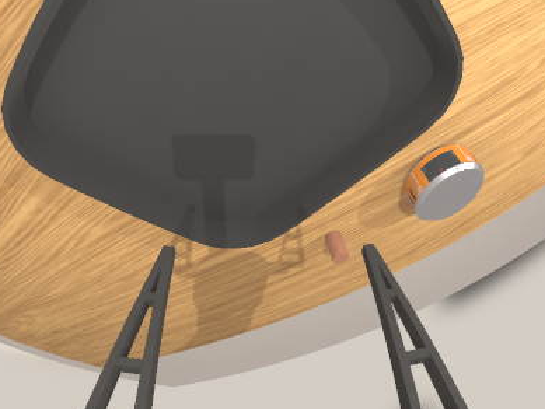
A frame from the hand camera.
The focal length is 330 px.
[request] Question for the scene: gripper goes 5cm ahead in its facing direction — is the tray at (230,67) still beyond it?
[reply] yes
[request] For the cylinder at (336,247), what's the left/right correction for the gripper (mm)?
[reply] About 85mm to the right, I think.
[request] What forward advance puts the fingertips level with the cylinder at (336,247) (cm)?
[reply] The cylinder at (336,247): 14.0cm.
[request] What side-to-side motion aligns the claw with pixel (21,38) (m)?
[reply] Maybe 0.151m to the left.
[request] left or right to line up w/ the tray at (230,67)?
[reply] That's left.
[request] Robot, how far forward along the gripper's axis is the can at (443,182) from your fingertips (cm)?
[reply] Roughly 12.3cm.
